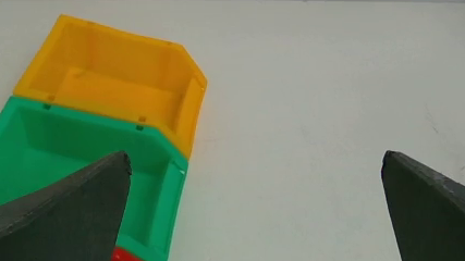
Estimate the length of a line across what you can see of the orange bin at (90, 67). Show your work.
True size ~ 18.0 cm
Opposite edges: (40, 49), (199, 106)
Size in the image = sqrt((199 - 40)**2 + (106 - 49)**2) = 169 px
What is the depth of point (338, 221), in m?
0.504
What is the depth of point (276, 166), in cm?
52.5
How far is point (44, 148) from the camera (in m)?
0.448
